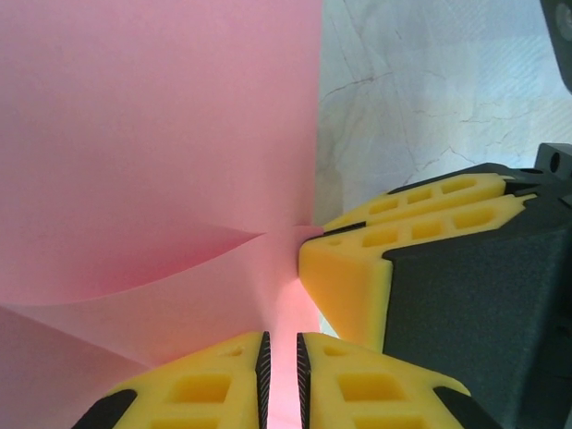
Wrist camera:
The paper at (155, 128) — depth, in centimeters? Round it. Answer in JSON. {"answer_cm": 8}
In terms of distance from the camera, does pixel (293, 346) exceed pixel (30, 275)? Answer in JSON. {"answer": true}
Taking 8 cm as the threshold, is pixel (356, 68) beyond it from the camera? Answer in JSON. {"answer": true}
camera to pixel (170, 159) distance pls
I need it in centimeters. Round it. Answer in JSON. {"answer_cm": 8}
